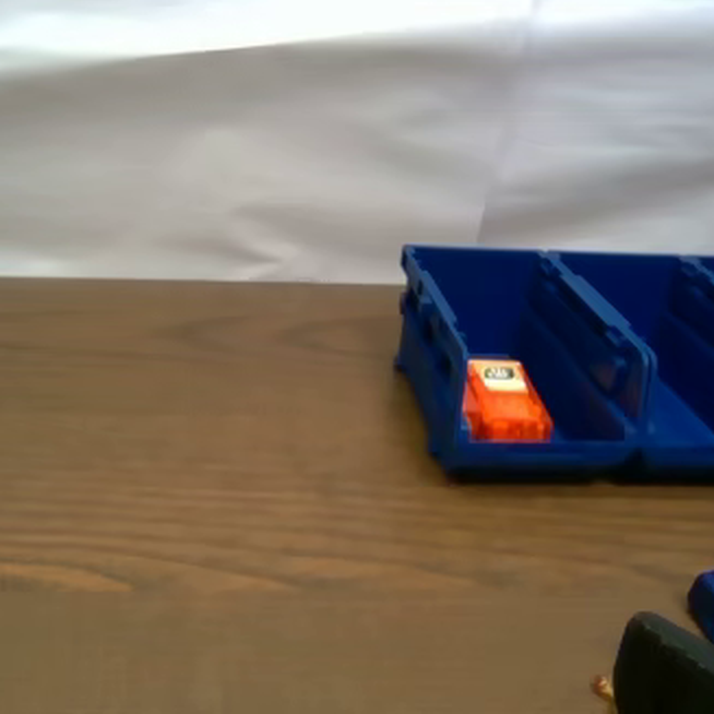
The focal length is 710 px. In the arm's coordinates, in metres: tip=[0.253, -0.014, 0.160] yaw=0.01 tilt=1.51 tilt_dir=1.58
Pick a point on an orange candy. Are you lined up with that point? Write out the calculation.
Orange candy: at (505, 400)
Where the gripper would land if lowered straight down: below the image
Gap right in the image ≈ 0.127 m
Gap up in the image ≈ 0.287 m
Image right, in the arm's axes = (cos(yaw), sin(yaw)) = (cos(0.01), sin(0.01)) = (1.000, 0.010)
Image up, in the arm's axes = (-sin(yaw), cos(yaw)) = (-0.010, 1.000)
Move = gap right · image right + gap up · image up = 0.127 · (1.000, 0.010) + 0.287 · (-0.010, 1.000) = (0.124, 0.288) m
Goal = tip + move = (0.253, -0.014) + (0.124, 0.288) = (0.377, 0.274) m
Length of the move = √(0.124² + 0.288²) = 0.314 m
Lined up (within 0.02 m)? 0.314 ≥ 0.02, so no
